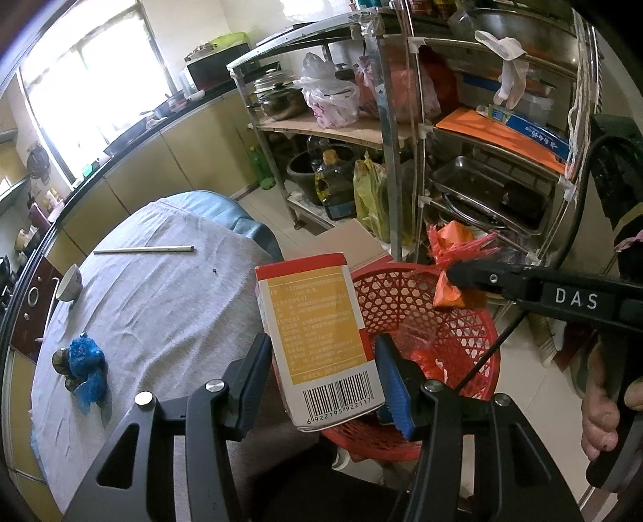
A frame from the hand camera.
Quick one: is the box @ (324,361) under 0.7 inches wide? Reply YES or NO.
NO.
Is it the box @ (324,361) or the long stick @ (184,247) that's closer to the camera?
box
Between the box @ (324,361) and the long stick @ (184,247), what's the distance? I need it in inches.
14.0
